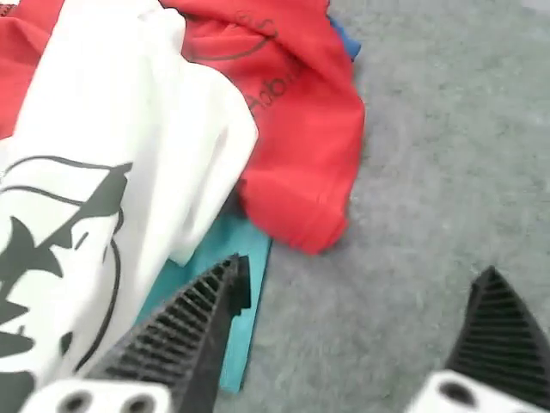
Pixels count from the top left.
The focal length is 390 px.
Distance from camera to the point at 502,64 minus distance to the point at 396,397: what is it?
The distance from the camera to the point at 502,64 exceeds that to the point at 396,397 by 5.1 inches.
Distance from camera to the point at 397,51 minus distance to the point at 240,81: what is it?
The distance from the camera to the point at 397,51 exceeds that to the point at 240,81 by 3.2 inches.
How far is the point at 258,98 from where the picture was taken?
Along the camera's viewing axis, the point at 258,98 is 10.2 inches out.
